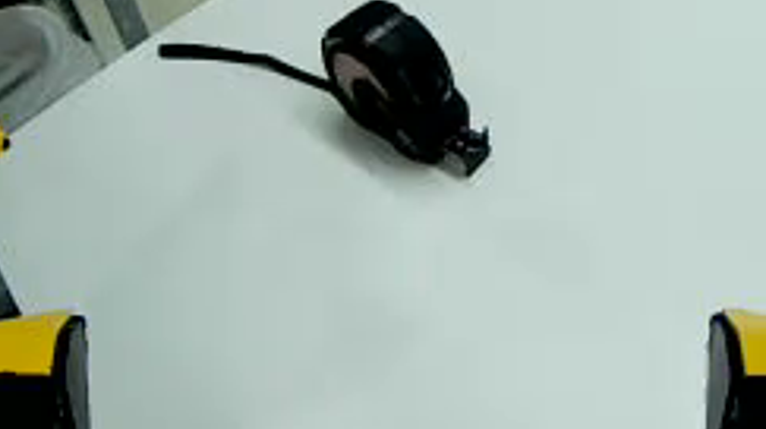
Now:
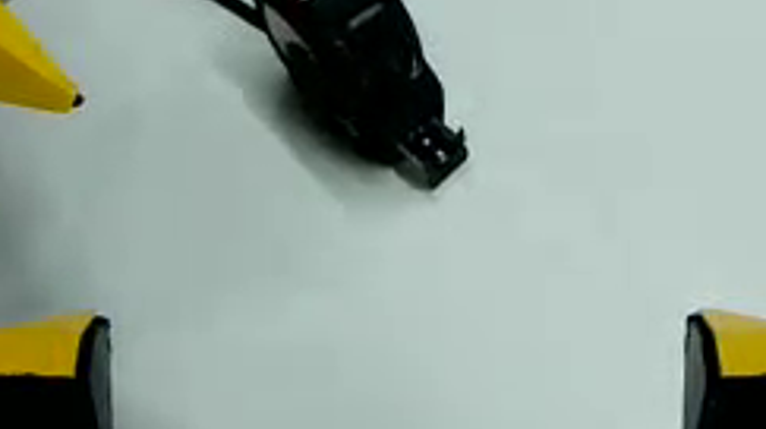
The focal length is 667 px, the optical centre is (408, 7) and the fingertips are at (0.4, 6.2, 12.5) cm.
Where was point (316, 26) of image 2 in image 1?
[384, 62]
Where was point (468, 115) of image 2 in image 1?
[486, 128]
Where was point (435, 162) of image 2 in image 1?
[468, 156]
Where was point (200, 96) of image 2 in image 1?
[280, 145]
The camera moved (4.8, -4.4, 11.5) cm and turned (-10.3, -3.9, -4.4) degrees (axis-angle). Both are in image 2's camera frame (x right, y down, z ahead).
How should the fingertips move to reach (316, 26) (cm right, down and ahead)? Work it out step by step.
Match in image 1: (384, 62)
Lens distortion: small
Corrected for the turn = (384, 62) rotated by (10.3, 3.9, 4.4) degrees = (430, -58)
Parallax in x = 430 - 316 = 114 px
Pixels from centre = 430 - 408 = 22 px
Depth = (focal length * move right - pixels from centre * move ahead) / parallax = (667 * 4.8 - 22 * 11.5) / 114 = (3201.6 - 253) / 114 = 2948.6 / 114 = 25.9 cm
Right of the camera = (x - centre x) * depth / focal length = (316 - 408) * 25.9 / 667 = -3.6 cm
Down from the camera = (y - centre y) * depth / focal length = (26 - 7) * 25.9 / 667 = 0.7 cm
From the fingertips = (right, down, depth) - fingertips = (-3.6, 0.7, 25.9) - (0.4, 6.2, 12.5) = (-4.0, -5.5, 13.4) cm
If I closed now, would that point be between the fingertips? no
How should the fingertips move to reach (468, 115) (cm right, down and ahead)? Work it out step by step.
Match in image 1: (486, 128)
Lens distortion: small
Corrected for the turn = (486, 128) rotated by (10.3, 3.9, 4.4) degrees = (526, 15)
Parallax in y = 15 - 115 = -100 px
Pixels from centre = 15 - 7 = 8 px
Depth = (focal length * move down - pixels from centre * move ahead) / parallax = (667 * (-4.4) - 8 * 11.5) / (-100) = (-2934.8 - 92) / (-100) = -3026.8 / (-100) = 30.3 cm
Right of the camera = (x - centre x) * depth / focal length = (468 - 408) * 30.3 / 667 = 2.7 cm
Down from the camera = (y - centre y) * depth / focal length = (115 - 7) * 30.3 / 667 = 4.9 cm
From the fingertips = (right, down, depth) - fingertips = (2.7, 4.9, 30.3) - (0.4, 6.2, 12.5) = (2.3, -1.3, 17.8) cm
If I closed now, would that point be between the fingertips? no
